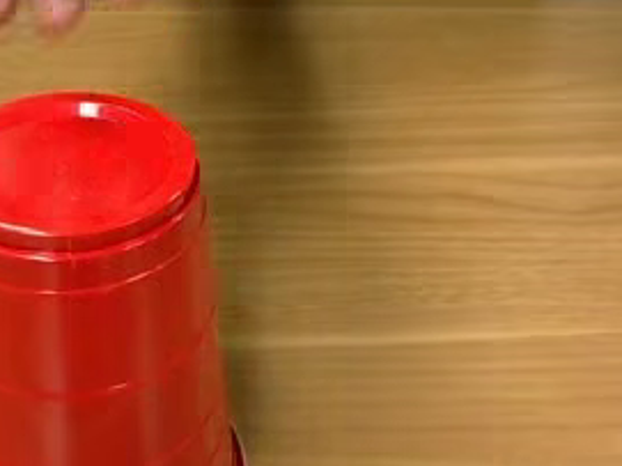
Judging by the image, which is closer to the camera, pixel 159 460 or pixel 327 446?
pixel 159 460

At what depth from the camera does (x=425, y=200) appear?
1.326 feet

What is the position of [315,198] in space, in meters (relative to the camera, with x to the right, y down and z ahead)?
(0.001, -0.016, 0.397)

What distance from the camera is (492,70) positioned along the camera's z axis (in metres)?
0.515

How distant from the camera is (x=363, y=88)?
1.584 feet

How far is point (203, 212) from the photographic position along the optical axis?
0.688 feet

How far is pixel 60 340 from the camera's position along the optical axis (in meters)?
0.190

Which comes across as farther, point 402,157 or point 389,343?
point 402,157

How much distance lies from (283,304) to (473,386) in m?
0.073

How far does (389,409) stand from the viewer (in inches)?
12.06

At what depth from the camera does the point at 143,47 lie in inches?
19.66

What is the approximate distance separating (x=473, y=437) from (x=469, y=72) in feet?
0.860

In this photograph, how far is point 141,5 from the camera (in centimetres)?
54.4

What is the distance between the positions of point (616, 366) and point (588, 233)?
7.9 centimetres

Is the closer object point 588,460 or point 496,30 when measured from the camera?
point 588,460

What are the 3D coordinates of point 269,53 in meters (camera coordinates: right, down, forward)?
(-0.024, -0.102, 0.506)

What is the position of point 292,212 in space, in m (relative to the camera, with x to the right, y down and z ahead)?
(-0.009, -0.009, 0.387)

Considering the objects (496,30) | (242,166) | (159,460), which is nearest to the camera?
(159,460)

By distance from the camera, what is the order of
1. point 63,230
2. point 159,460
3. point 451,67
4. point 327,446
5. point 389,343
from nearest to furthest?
point 63,230, point 159,460, point 327,446, point 389,343, point 451,67

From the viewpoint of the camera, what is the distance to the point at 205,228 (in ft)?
0.697

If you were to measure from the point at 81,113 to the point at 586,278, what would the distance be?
0.234m

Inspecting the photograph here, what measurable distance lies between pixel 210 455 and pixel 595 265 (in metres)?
0.205

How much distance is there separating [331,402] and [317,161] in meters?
0.145
